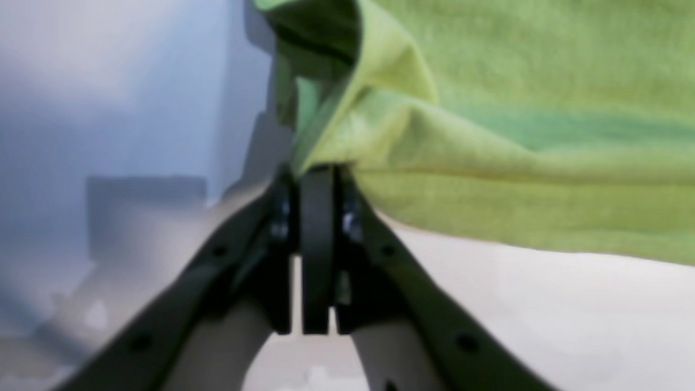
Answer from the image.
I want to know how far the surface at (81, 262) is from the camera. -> 145 mm
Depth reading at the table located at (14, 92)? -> 128 mm
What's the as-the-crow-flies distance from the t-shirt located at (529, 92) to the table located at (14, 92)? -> 177 mm
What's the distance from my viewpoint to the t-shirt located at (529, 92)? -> 145 mm
